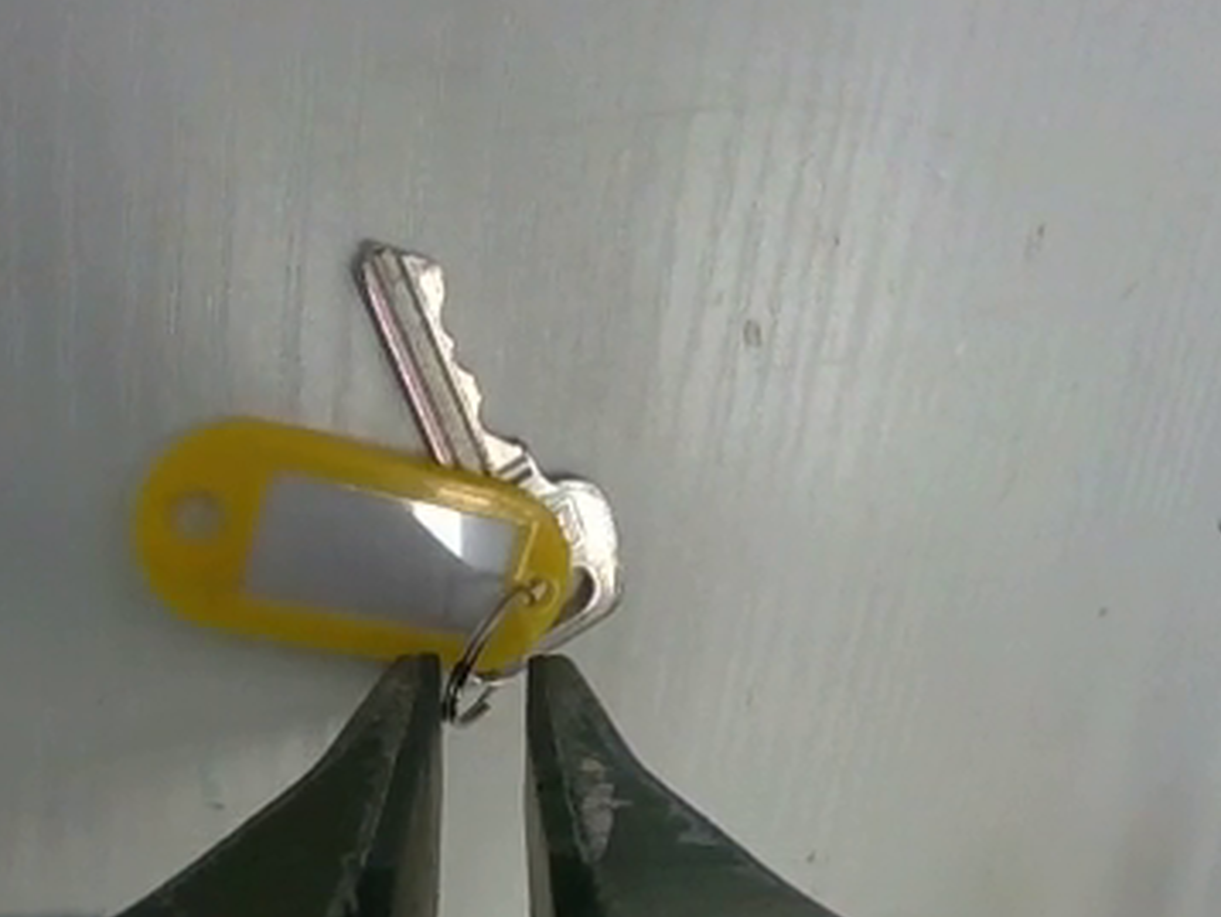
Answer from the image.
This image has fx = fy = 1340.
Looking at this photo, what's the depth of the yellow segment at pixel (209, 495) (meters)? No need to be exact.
The depth is 0.13 m.
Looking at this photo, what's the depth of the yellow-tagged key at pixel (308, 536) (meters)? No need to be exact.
The depth is 0.14 m.
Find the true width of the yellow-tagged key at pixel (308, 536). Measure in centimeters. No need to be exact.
Somewhere near 2 cm.
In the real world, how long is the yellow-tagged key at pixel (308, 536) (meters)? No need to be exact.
It's 0.05 m long.
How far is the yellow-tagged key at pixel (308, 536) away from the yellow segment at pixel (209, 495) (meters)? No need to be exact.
About 0.01 m apart.
